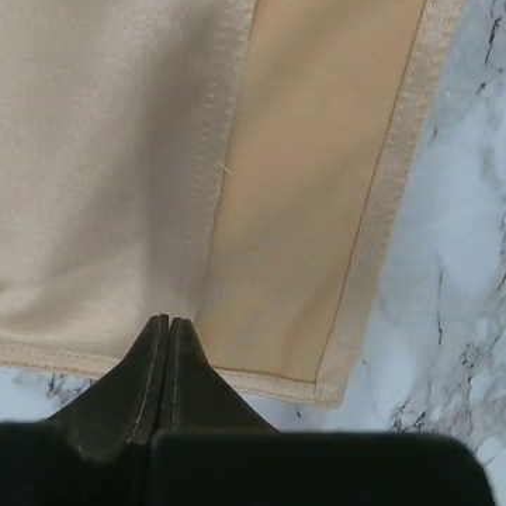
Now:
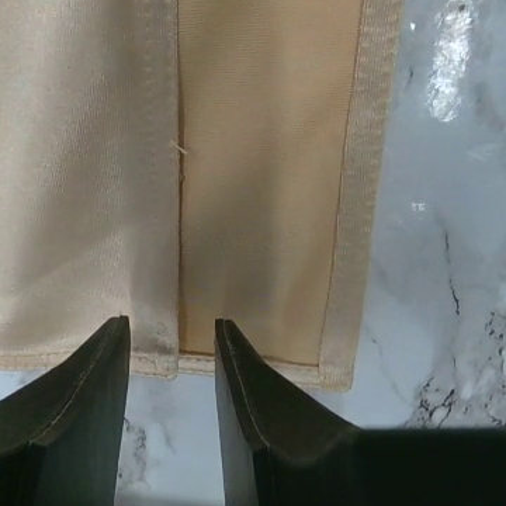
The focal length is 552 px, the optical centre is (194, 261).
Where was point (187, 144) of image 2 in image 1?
[231, 167]
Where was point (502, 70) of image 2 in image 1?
out of view
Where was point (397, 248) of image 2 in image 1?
[397, 280]
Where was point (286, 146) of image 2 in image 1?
[319, 181]
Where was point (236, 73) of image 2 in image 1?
[288, 112]
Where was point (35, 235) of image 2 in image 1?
[65, 236]
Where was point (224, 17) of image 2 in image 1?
[287, 62]
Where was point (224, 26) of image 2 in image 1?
[285, 69]
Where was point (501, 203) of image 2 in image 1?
[488, 250]
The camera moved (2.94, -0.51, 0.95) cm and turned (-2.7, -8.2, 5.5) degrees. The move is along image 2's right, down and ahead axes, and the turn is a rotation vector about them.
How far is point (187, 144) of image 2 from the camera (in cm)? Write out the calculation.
Match in image 1: (231, 167)
Lens distortion: small
With the camera's turn undone = (231, 167) rotated by (2.7, 8.2, -5.5) degrees = (301, 131)
Shift in x = 301 - 187 = 114 px
Pixels from centre = 301 - 194 = 107 px
Depth = (focal length * move right - pixels from centre * move ahead) / shift = (552 * 2.94 - 107 * 0.95) / 114 = (1622.88 - 101.65) / 114 = 1521.23 / 114 = 13.3 cm
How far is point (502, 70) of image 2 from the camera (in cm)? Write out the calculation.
Match in image 1: out of view, so can't triangulate
Depth ≈ 11.4 cm
